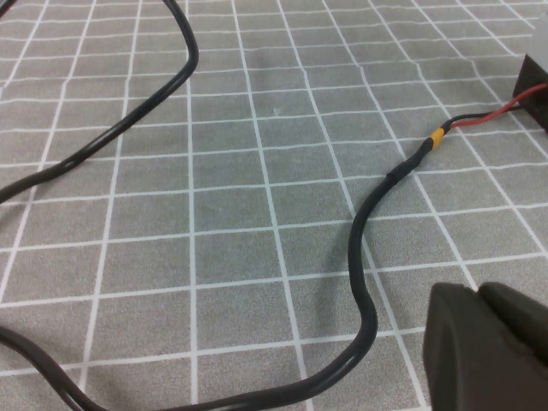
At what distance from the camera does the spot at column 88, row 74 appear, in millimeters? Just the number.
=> 437
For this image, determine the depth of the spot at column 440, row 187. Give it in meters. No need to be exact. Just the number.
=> 0.32
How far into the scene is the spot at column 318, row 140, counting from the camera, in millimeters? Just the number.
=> 359
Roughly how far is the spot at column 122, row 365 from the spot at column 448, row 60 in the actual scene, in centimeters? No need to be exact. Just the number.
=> 35
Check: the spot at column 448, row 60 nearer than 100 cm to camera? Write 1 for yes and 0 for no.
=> 1
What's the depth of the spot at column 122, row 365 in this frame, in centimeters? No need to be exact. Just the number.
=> 24
